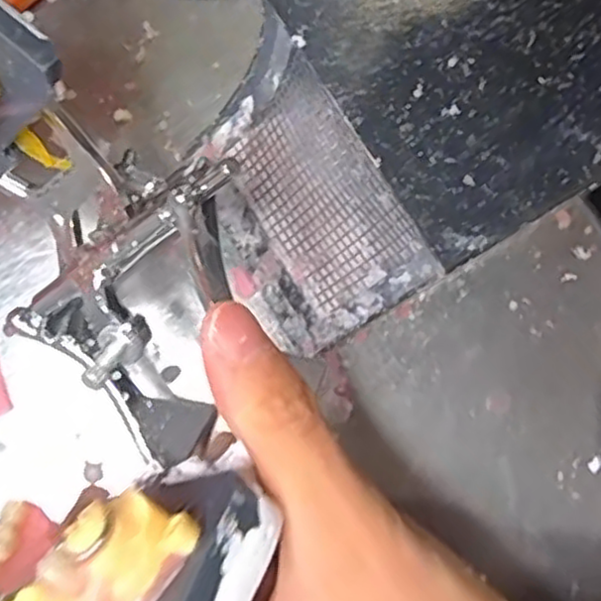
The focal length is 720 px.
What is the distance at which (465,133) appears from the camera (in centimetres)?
16.3

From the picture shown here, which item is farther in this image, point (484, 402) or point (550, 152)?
point (484, 402)

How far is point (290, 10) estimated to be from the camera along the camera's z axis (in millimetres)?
166

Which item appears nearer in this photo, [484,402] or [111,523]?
[111,523]

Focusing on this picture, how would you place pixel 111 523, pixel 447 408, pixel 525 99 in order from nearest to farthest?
pixel 111 523
pixel 525 99
pixel 447 408

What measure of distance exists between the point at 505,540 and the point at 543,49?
0.15 meters

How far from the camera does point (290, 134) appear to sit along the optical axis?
0.22 metres

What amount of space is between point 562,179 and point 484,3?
0.154 feet

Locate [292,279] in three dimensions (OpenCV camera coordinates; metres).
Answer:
(-0.003, -0.008, 0.238)

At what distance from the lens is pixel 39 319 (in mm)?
213

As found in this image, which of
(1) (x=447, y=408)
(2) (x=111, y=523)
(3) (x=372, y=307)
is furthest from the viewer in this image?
(1) (x=447, y=408)

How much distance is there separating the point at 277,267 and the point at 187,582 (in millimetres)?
119

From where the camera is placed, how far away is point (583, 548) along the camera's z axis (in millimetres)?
235

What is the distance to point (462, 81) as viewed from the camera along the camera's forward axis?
6.47 inches

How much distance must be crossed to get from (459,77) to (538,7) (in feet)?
0.09

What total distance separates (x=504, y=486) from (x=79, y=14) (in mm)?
222

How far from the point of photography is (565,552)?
0.772ft

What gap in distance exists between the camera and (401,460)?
0.780 feet

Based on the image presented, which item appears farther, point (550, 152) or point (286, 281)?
point (286, 281)

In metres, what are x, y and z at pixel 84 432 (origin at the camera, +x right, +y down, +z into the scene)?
(-0.070, 0.042, 0.239)

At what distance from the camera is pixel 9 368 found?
0.24m

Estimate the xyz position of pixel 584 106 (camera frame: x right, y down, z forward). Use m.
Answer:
(0.067, -0.046, 0.164)

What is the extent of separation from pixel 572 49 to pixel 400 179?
0.175 ft
